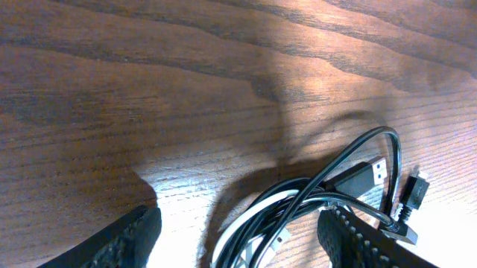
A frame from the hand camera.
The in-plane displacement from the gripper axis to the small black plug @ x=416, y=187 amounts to 0.12 m right and 0.03 m down.
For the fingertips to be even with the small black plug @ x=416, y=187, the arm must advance 0.06 m.
